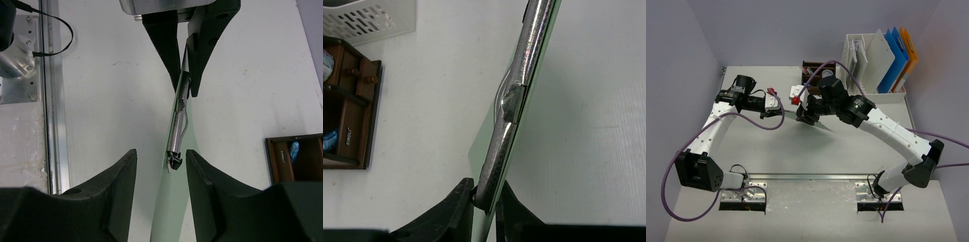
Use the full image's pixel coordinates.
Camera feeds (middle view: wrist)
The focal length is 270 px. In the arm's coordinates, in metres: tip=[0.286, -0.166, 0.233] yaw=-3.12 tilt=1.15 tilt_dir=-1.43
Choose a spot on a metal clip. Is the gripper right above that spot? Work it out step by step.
Metal clip: at (510, 104)
Going straight down, the gripper lands at: (537, 207)
Gap right in the picture: about 0.027 m (measured parallel to the ground, though from here the point appears left of the landing spot)
Gap up in the picture: about 0.020 m
Picture right, in the arm's axes = (cos(yaw), sin(yaw)) = (cos(-3.12), sin(-3.12)) = (-1.000, -0.022)
Picture up, in the arm's axes = (-sin(yaw), cos(yaw)) = (0.022, -1.000)
Move = gap right * picture right + gap up * picture up = 0.027 * (-1.000, -0.022) + 0.020 * (0.022, -1.000) = (-0.027, -0.021) m
Target = tip + move = (0.286, -0.166) + (-0.027, -0.021) = (0.259, -0.187) m
Distance to move = sqrt((-0.027)^2 + (-0.021)^2) = 0.034 m
Lined up (within 0.02 m)? 0.034 >= 0.02, so no
